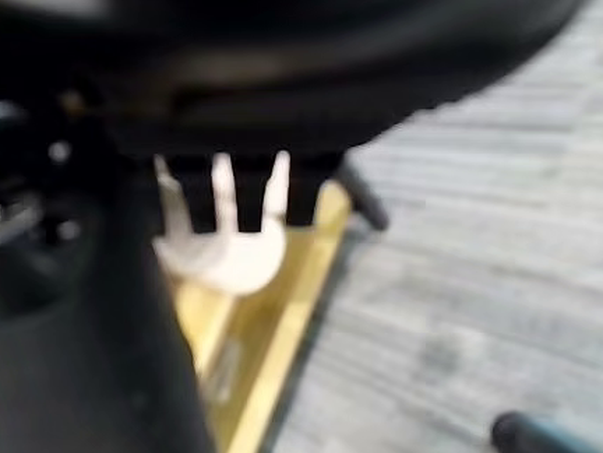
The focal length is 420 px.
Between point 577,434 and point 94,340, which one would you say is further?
point 577,434

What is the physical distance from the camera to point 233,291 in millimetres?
429

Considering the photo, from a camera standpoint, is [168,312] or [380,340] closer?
[168,312]

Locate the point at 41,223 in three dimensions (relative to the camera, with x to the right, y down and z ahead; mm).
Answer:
(-41, -1, 62)

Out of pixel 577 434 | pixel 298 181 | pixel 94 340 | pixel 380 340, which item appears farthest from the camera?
pixel 380 340

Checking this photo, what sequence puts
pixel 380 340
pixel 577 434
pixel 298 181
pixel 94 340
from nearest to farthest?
pixel 94 340 < pixel 298 181 < pixel 577 434 < pixel 380 340

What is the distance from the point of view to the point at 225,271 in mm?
430

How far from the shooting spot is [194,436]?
0.098 metres

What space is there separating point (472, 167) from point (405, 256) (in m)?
0.162

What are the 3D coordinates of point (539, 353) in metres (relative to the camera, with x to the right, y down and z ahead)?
(0.285, 0.154, 0.551)

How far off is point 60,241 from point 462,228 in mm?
631

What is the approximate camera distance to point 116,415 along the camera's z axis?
7.8 centimetres

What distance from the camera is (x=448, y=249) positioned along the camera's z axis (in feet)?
2.081

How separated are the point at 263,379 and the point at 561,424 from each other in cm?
34.9

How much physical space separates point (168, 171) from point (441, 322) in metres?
0.573

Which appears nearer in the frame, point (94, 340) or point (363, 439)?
point (94, 340)

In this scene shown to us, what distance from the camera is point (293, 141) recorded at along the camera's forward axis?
0.070 meters

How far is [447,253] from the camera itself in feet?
2.078

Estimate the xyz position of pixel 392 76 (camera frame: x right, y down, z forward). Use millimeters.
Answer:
(12, -19, 57)

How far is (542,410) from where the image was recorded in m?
0.531

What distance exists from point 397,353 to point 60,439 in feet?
1.932

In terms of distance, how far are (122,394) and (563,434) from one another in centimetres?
56.5

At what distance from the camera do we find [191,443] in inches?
3.81
